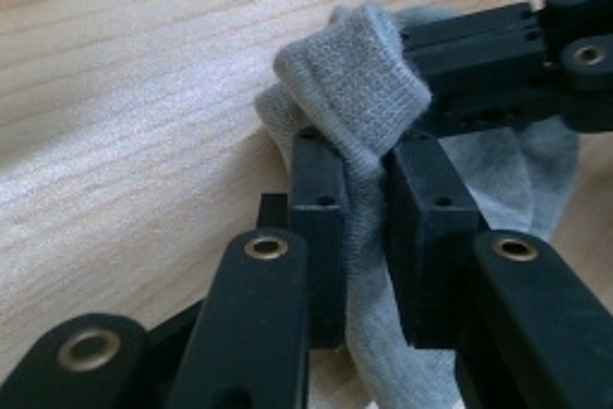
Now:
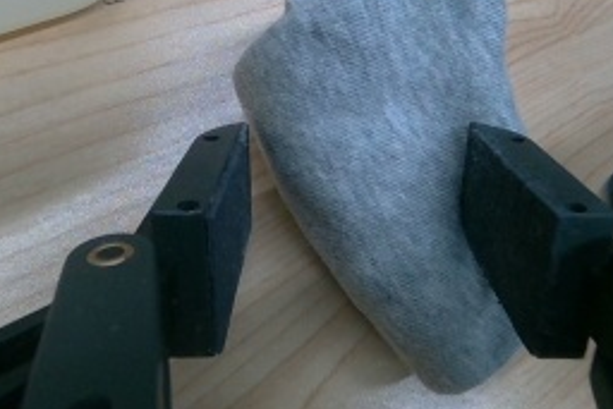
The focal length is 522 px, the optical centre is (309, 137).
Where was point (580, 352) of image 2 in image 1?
on the gripper
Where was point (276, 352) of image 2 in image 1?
hidden
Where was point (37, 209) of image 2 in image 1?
out of view
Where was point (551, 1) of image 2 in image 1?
out of view
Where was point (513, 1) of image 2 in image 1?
out of view
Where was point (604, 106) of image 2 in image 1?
hidden
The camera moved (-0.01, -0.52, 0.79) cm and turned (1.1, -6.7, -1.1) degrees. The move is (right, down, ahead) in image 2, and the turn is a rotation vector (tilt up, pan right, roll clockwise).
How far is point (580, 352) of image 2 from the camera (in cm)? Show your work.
In image 1: it moves with the camera, so can't triangulate
Estimated depth ~ 7.2 cm
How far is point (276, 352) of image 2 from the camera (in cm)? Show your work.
In image 1: hidden, so can't triangulate
Estimated depth ~ 10.5 cm
